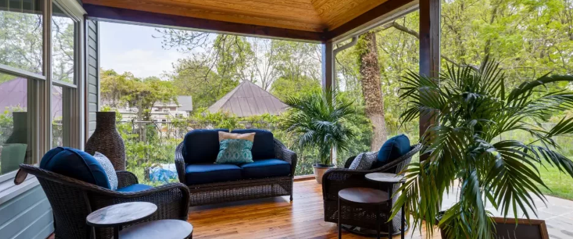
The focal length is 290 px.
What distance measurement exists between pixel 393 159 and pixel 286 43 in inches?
168

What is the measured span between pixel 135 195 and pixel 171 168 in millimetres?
2879

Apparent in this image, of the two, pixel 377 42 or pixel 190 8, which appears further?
pixel 377 42

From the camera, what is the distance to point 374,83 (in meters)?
5.72

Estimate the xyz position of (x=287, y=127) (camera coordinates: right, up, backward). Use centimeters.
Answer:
(2, -13, -470)

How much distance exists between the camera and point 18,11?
2.31 meters

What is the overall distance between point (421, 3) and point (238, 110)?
3.24m

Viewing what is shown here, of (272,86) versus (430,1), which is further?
(272,86)

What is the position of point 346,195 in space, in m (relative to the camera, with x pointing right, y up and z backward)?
(0.50, -0.63, -2.37)

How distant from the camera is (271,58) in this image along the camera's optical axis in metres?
6.17

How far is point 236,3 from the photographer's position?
4.11 metres

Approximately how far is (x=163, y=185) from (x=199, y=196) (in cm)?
136

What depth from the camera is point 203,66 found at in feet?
17.8

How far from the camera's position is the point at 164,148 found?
474 centimetres

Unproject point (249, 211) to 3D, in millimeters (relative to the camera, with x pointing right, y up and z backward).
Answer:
(-438, -1104, -3472)

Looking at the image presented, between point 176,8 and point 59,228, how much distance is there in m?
3.13

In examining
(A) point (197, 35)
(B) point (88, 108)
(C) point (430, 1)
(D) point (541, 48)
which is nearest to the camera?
(D) point (541, 48)

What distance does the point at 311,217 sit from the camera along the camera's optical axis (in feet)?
10.7

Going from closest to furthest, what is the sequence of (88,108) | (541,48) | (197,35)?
(541,48)
(88,108)
(197,35)

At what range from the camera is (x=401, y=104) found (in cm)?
502

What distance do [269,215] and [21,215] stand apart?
2.16 m

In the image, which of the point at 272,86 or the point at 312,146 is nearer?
the point at 312,146

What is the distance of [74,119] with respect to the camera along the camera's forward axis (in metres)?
3.64
